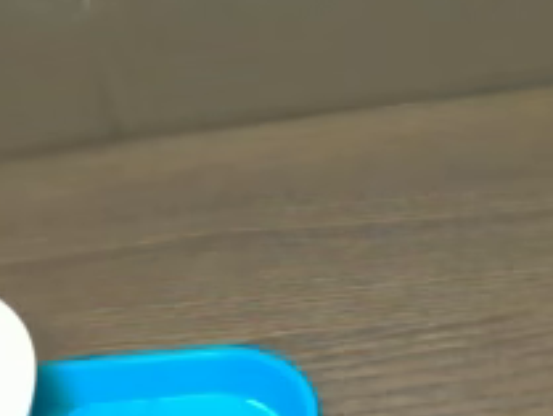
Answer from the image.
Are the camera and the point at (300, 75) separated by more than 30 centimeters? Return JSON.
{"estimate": true}
